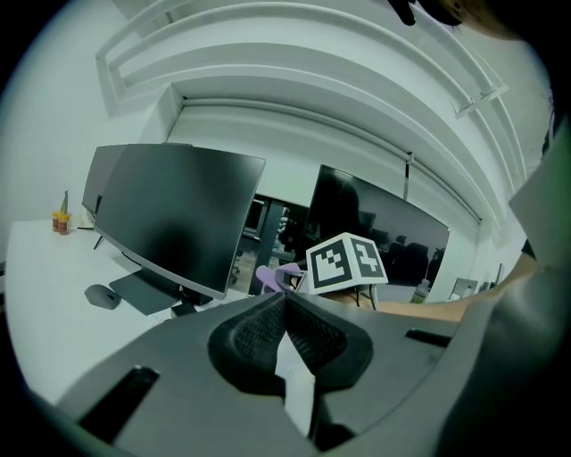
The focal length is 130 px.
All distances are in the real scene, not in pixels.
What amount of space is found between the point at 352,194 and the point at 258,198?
60.5cm

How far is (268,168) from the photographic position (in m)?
0.751

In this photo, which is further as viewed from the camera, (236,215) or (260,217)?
(260,217)

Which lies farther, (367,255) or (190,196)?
(190,196)

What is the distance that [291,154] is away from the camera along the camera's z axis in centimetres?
75.3

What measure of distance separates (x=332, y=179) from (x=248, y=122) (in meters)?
0.789

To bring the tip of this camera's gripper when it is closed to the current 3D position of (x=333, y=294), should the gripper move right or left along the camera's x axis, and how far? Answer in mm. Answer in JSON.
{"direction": "right", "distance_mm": 59}

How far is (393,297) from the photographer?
1.196ft

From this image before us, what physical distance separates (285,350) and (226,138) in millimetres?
1047

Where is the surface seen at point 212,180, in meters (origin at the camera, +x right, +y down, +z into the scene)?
(-0.168, -0.105, 0.283)

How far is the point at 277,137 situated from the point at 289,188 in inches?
13.37

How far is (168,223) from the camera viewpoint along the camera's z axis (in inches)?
10.10

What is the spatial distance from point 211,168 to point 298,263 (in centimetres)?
31.5

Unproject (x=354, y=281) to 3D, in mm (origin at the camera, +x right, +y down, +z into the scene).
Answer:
(73, 59, 128)

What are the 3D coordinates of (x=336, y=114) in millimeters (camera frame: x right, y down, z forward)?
(329, -716, 690)

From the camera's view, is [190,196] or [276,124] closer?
[190,196]

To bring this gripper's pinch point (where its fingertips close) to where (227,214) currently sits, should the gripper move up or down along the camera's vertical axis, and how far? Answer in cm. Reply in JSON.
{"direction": "up", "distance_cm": 7.8}

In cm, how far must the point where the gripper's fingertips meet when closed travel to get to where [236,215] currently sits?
21.4

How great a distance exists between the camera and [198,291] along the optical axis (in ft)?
0.802

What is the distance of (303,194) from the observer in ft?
2.497

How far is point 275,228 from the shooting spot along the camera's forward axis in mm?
807

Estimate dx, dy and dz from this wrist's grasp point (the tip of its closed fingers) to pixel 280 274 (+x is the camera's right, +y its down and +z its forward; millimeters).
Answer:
(-17, 40, 142)

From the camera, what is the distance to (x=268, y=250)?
2.655 feet

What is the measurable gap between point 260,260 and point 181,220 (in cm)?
59.8

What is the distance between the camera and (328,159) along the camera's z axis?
76.1cm

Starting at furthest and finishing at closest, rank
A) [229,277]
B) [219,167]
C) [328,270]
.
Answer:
[219,167], [229,277], [328,270]

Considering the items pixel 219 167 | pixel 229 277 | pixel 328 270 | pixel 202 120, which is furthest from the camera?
pixel 202 120
